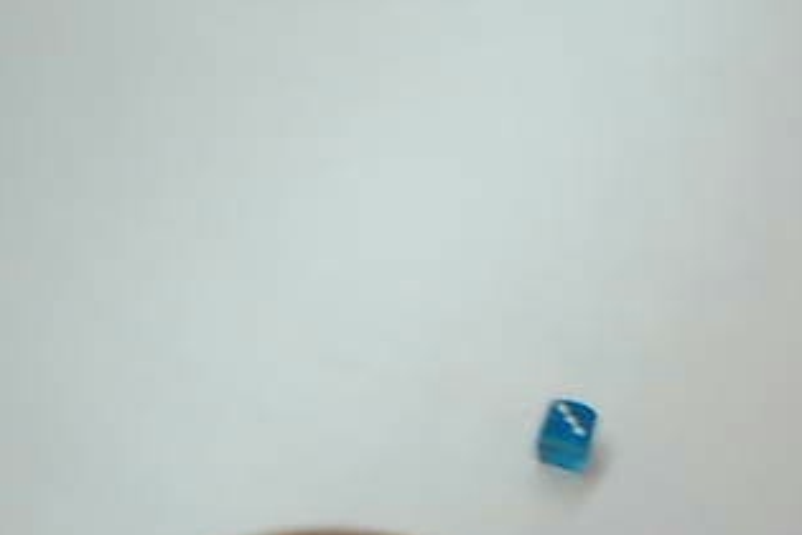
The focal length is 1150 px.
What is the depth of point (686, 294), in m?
0.310
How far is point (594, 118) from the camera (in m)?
0.366
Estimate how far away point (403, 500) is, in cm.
26.3
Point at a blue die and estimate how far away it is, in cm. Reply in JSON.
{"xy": [571, 421], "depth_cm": 26.5}
